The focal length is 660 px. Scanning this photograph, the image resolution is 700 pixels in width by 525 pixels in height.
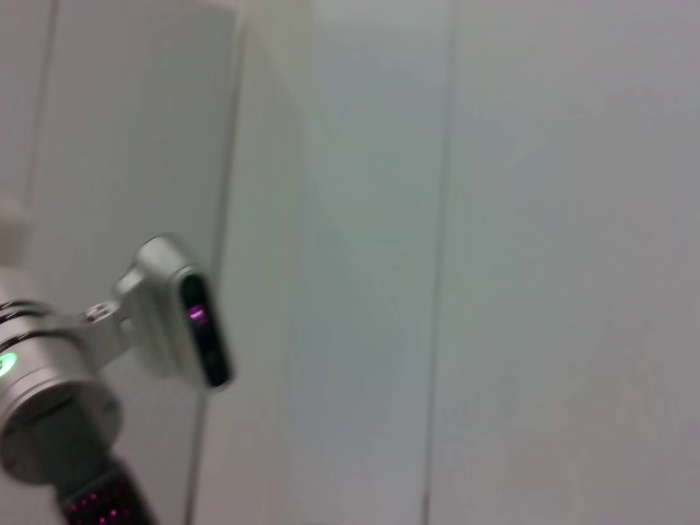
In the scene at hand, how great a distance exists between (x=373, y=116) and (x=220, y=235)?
619 mm

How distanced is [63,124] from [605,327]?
1.21 metres

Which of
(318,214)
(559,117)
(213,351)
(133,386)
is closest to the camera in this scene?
(213,351)

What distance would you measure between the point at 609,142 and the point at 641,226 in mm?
71

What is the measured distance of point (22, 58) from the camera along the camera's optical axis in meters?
1.34

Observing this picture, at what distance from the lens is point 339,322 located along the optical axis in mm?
816

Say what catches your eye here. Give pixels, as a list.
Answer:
- silver arm segment (97,350)

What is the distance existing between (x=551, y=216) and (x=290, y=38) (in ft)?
2.28

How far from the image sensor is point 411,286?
2.257 ft

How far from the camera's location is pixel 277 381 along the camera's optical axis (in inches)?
37.87

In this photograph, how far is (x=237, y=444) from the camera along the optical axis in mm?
1078

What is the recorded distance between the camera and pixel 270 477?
940 mm

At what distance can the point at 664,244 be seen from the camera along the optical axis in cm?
44.6

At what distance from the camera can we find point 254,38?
1277 mm

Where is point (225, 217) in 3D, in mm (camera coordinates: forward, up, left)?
(1303, 96, 258)

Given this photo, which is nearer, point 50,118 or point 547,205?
point 547,205

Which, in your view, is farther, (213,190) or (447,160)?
(213,190)

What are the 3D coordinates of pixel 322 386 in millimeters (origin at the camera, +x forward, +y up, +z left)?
(833, -152, 44)
